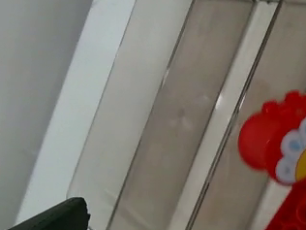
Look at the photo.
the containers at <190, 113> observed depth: 31 cm
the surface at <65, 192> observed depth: 49 cm
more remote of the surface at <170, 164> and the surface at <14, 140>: the surface at <14, 140>
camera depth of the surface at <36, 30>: 64 cm
